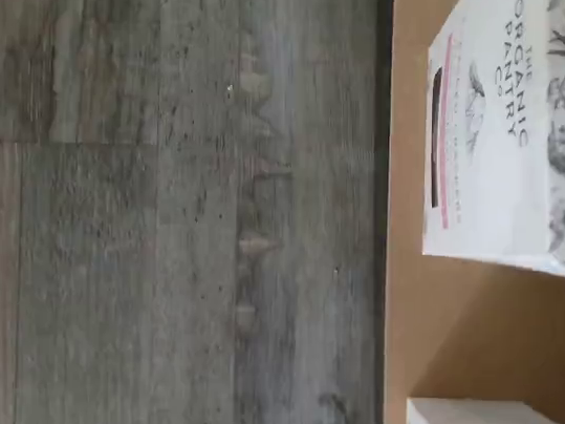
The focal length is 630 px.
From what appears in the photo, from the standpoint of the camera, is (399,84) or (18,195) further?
(18,195)

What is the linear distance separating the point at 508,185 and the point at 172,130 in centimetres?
27.5

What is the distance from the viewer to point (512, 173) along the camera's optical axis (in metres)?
0.207

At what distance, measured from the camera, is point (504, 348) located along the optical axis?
353mm

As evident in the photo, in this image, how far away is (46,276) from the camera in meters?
0.429

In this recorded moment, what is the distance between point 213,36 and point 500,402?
0.971 feet

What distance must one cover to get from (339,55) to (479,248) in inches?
9.13

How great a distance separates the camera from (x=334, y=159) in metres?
0.434

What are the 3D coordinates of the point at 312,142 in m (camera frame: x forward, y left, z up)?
(0.435, -0.021, 0.048)

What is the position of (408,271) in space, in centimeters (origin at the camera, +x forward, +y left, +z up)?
(35.9, -7.2, -3.4)

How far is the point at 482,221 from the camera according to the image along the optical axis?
0.783ft

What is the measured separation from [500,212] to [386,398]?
0.569 ft

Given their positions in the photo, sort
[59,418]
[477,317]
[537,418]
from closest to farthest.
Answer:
[537,418] → [477,317] → [59,418]

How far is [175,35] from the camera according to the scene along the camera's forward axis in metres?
0.439

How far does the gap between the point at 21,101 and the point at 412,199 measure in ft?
0.885

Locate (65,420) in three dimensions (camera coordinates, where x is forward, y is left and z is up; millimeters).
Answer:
(424, 142, -137)

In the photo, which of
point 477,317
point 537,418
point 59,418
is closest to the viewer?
point 537,418

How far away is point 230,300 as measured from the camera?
42.8cm

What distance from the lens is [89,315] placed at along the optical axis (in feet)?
1.402

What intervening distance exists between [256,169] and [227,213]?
0.036 meters

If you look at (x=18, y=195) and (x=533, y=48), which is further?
(x=18, y=195)

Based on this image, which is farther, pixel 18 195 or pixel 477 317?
pixel 18 195

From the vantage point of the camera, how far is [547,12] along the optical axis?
0.601ft
